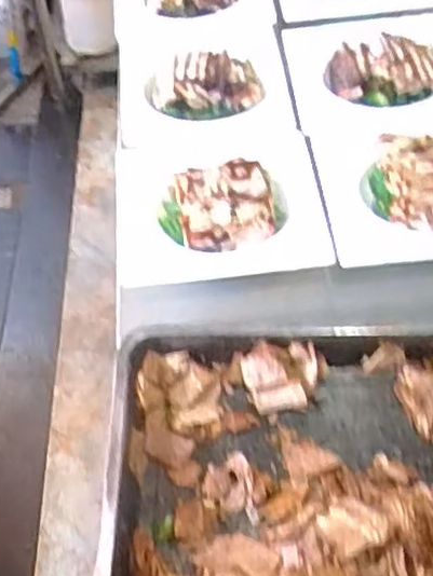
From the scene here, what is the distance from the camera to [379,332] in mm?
712

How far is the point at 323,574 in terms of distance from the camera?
0.535 metres

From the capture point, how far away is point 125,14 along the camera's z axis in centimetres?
121.0

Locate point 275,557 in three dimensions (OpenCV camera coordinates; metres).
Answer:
(0.052, 0.234, 0.596)

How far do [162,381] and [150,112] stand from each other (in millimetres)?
446

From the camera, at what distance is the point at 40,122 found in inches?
102.23

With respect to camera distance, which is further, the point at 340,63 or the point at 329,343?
the point at 340,63

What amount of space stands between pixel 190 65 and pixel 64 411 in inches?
34.85

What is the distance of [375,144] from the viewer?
955 mm

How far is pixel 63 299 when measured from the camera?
6.342ft

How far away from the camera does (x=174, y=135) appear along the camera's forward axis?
96.2 cm

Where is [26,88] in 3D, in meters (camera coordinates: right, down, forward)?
(-0.732, -0.761, 2.753)

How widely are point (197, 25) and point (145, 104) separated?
0.242 metres

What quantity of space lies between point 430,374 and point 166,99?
1.768 feet

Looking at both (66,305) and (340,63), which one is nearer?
(340,63)

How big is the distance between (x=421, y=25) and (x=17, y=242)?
53.27 inches

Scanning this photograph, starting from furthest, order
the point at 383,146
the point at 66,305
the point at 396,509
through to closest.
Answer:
the point at 66,305, the point at 383,146, the point at 396,509

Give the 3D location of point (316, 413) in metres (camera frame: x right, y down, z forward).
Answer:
(0.101, 0.127, 0.706)

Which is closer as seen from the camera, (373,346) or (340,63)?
(373,346)

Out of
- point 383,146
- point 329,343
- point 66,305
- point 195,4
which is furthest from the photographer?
point 66,305

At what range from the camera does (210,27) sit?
3.825ft

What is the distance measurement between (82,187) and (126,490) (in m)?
1.791

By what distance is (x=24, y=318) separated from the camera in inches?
74.88
